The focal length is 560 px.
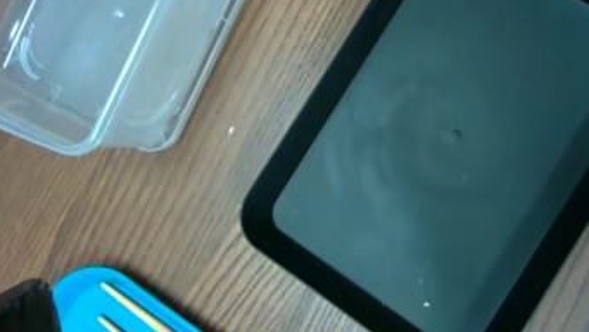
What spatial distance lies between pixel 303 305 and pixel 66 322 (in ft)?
0.61

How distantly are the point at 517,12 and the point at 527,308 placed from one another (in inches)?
7.78

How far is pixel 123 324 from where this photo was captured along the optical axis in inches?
17.15

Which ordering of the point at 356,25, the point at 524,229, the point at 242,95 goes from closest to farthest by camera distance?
1. the point at 524,229
2. the point at 356,25
3. the point at 242,95

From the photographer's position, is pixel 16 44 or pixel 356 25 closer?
pixel 356 25

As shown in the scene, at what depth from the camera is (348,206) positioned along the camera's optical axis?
400 mm

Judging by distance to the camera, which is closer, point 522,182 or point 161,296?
point 522,182

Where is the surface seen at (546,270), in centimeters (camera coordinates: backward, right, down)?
(-36.2, 16.3, 6.7)

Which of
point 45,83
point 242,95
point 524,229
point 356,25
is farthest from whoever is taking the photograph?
point 45,83

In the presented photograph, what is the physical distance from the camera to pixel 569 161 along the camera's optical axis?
0.36 meters

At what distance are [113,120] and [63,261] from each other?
0.17 metres

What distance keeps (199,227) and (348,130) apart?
0.13 meters

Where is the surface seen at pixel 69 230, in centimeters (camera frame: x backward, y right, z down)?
(-45.7, -17.6, 5.0)

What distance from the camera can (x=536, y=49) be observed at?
37.0 centimetres

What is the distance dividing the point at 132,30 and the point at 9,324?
1.293 feet

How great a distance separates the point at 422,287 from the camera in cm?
38.6

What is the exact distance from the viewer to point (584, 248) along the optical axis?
0.36 m

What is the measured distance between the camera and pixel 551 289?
36.5 cm

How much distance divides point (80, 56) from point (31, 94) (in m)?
0.05

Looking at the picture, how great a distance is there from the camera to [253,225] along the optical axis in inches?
16.38

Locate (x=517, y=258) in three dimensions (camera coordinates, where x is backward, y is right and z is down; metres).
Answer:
(-0.370, 0.147, 0.061)

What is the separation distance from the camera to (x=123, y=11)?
449 millimetres

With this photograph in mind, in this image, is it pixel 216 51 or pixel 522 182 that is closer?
pixel 522 182
